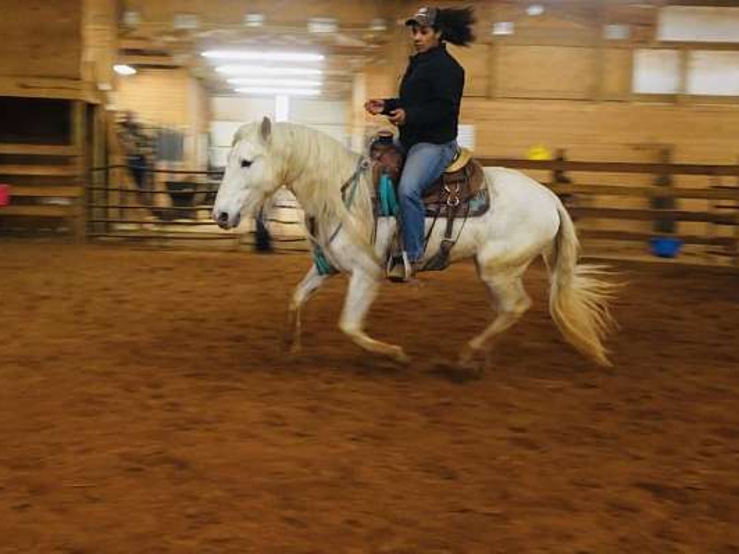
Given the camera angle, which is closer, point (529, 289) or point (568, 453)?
point (568, 453)

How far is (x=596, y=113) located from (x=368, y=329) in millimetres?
10436

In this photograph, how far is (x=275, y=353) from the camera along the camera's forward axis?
6.31 m

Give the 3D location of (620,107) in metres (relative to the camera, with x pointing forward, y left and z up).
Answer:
(16.21, -4.66, 3.15)

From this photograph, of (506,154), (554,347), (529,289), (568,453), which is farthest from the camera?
(506,154)

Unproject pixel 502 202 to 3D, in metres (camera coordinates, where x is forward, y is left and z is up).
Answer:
(5.98, -0.91, 0.51)

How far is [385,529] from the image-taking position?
10.9 ft

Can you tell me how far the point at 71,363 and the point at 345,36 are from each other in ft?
44.0

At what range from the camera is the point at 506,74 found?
1638 centimetres

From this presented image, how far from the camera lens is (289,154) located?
18.3 ft

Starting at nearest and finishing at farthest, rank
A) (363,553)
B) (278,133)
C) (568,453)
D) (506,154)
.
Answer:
(363,553), (568,453), (278,133), (506,154)

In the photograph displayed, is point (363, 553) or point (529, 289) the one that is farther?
point (529, 289)

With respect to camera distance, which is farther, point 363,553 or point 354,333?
point 354,333

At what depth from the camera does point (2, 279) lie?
946 centimetres

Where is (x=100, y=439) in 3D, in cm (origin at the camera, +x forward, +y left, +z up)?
(427, 132, -80)

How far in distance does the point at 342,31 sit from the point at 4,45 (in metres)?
6.06

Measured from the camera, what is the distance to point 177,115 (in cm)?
2793

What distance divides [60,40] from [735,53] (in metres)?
12.2

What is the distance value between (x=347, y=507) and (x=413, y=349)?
320 centimetres

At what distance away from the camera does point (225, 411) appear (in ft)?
15.8

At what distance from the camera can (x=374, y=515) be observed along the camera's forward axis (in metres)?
3.44

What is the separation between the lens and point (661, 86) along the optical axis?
1648 centimetres

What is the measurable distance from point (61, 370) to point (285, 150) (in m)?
2.04
